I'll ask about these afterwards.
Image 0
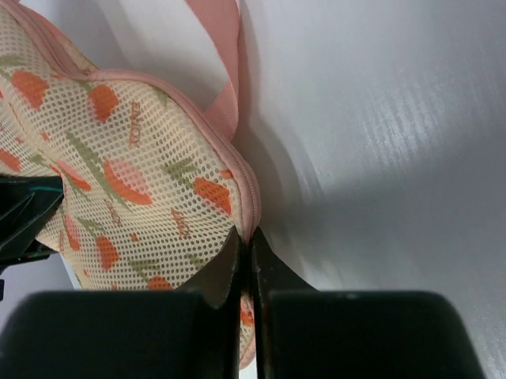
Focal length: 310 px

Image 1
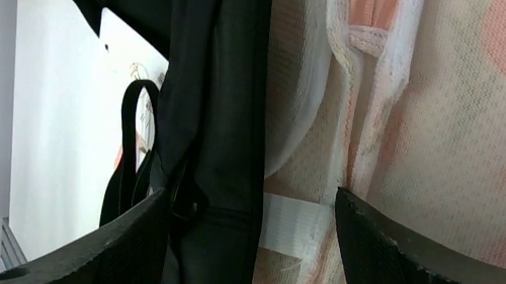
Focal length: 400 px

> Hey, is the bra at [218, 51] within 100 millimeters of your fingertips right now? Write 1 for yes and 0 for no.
1
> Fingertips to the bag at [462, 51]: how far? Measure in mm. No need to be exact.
approx 86 millimeters
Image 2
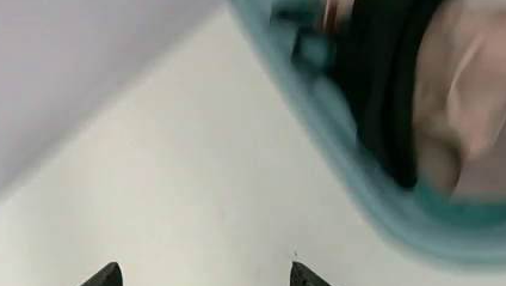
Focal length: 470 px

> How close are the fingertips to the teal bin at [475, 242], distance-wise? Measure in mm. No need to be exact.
235 millimeters away.
